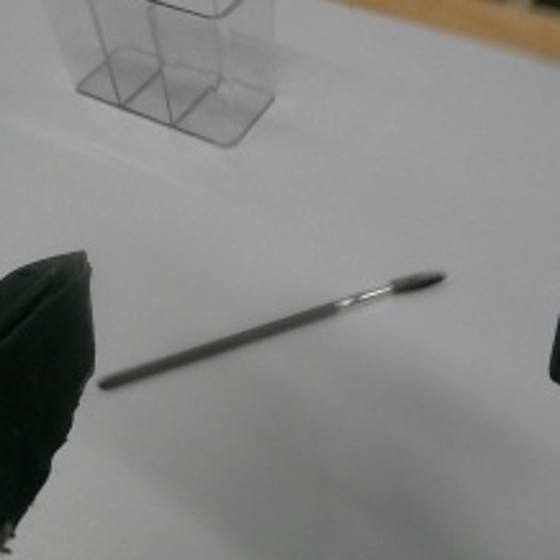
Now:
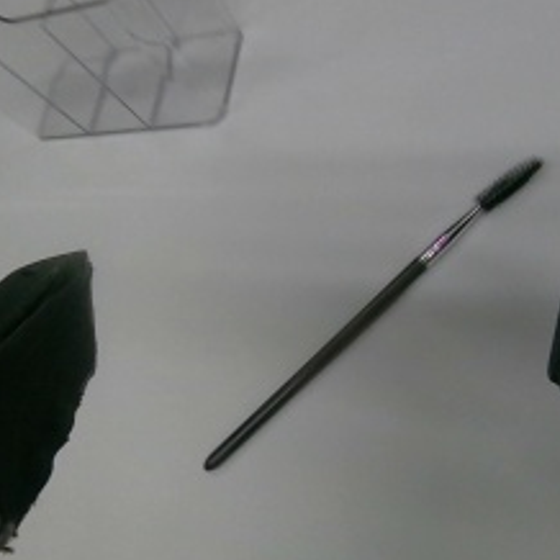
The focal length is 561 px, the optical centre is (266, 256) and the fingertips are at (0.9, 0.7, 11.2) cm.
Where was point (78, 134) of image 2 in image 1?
[110, 102]
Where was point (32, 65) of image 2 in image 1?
[117, 32]
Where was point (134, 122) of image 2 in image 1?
[164, 115]
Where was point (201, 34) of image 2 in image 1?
[245, 83]
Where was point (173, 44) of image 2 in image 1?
[219, 80]
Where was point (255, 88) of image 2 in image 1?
[268, 139]
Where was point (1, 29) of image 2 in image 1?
out of view
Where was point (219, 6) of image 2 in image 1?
[269, 71]
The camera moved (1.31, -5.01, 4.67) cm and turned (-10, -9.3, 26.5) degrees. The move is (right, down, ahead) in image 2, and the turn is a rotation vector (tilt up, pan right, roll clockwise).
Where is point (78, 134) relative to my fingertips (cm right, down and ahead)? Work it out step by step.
In image 1: (110, 102)
Lens distortion: small
Without the rotation = (110, 102) rotated by (10, 9.3, -26.5) degrees = (122, 71)
Shift in y = 71 − 134 = -63 px
Pixels from centre = 71 − 256 = -185 px
Depth = (focal length × move down − pixels from centre × move ahead) ÷ shift = (561 × (-5.01) − (-185) × 4.67) ÷ (-63) = (-2810.61 − (-863.95)) ÷ (-63) = -1946.66 ÷ (-63) = 30.9 cm
Right of the camera = (x − centre x) × depth ÷ focal length = (78 − 266) × 30.9 ÷ 561 = -10.4 cm
Down from the camera = (y − centre y) × depth ÷ focal length = (134 − 256) × 30.9 ÷ 561 = -6.7 cm
Offset = (right, down, depth) − fingertips = (-10.4, -6.7, 30.9) − (0.9, 0.7, 11.2) = (-11.3, -7.4, 19.7) cm
If I closed now, would that point be between the fingertips? no
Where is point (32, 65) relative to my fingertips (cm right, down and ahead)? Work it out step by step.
In image 1: (117, 32)
Lens distortion: small
Without the rotation = (117, 32) rotated by (10, 9.3, -26.5) degrees = (92, 1)
Shift in y = 1 − 65 = -64 px
Pixels from centre = 1 − 256 = -255 px
Depth = (focal length × move down − pixels from centre × move ahead) ÷ shift = (561 × (-5.01) − (-255) × 4.67) ÷ (-64) = (-2810.61 − (-1190.85)) ÷ (-64) = -1619.76 ÷ (-64) = 25.3 cm
Right of the camera = (x − centre x) × depth ÷ focal length = (32 − 266) × 25.3 ÷ 561 = -10.6 cm
Down from the camera = (y − centre y) × depth ÷ focal length = (65 − 256) × 25.3 ÷ 561 = -8.6 cm
Offset = (right, down, depth) − fingertips = (-10.6, -8.6, 25.3) − (0.9, 0.7, 11.2) = (-11.5, -9.3, 14.1) cm
If I closed now, would that point be between the fingertips? no
